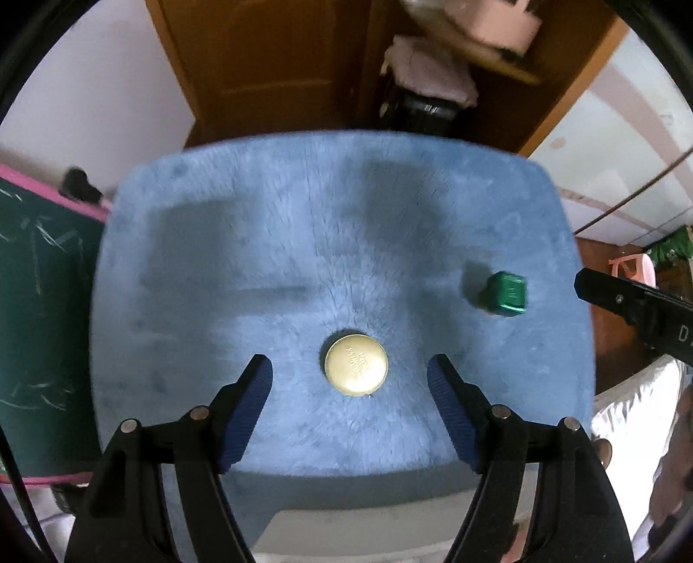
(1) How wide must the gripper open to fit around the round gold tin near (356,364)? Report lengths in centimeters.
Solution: approx. 5.4 centimeters
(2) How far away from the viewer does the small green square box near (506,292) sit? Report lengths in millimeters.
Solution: approx. 214 millimeters
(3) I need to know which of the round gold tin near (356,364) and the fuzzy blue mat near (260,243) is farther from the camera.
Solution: the fuzzy blue mat
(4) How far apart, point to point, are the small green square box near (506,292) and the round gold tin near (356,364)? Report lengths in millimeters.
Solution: approx. 150 millimeters
